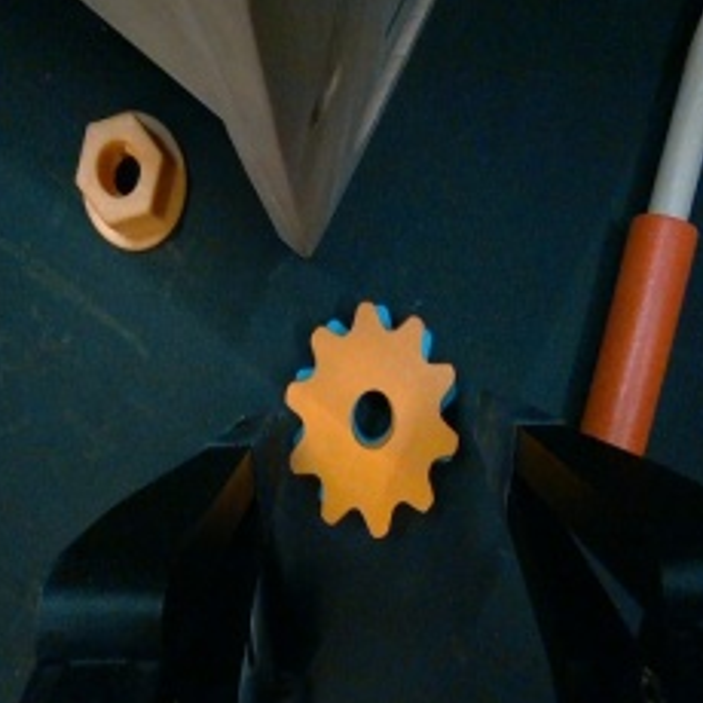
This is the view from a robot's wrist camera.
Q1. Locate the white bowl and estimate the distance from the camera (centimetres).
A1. I can't tell, because I don't see any white bowl.

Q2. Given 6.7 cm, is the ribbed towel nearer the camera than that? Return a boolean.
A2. I don't see the ribbed towel anywhere in the frame.

